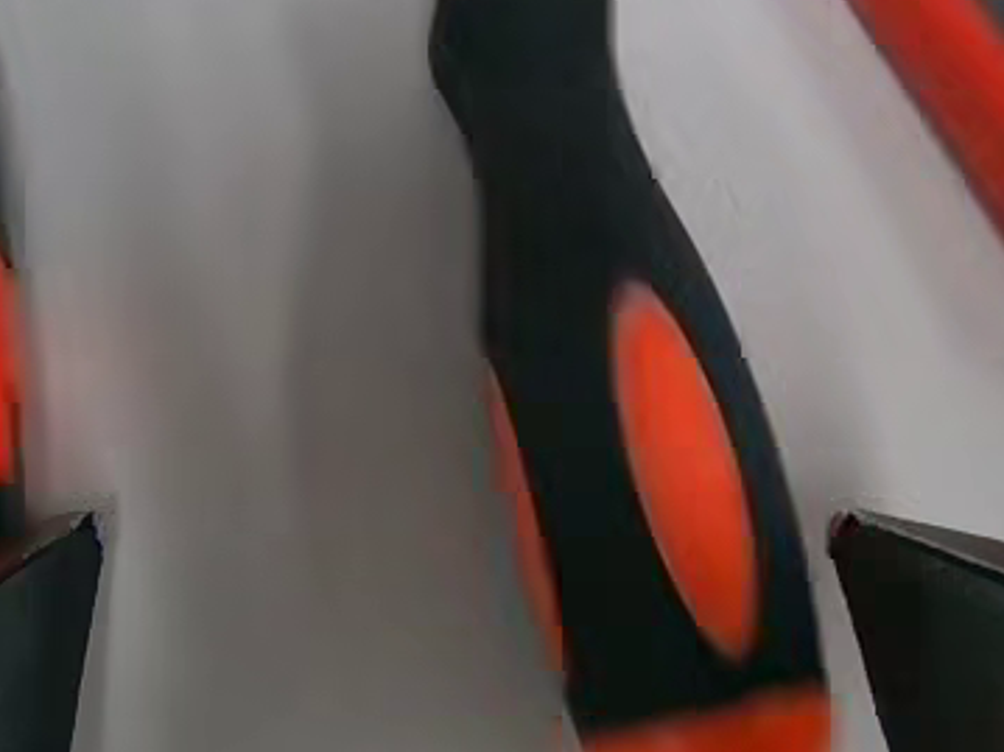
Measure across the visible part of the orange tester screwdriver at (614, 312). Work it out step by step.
Real size ~ 2.0 cm
Edges: (487, 344), (712, 288)
Size in pixels = sqrt((712 - 487)**2 + (344 - 288)**2) = 232 px
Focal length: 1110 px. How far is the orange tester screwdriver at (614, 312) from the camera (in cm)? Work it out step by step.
Distance from the camera = focal length * real size / size in pixels = 1110 * 2.0 / 232 = 9.6 cm
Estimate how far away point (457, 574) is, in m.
0.104
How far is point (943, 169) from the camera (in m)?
0.119
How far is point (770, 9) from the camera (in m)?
0.123
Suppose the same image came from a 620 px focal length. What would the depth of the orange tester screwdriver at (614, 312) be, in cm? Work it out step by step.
Distance from the camera = focal length * real size / size in pixels = 620 * 2.0 / 232 = 5.3 cm
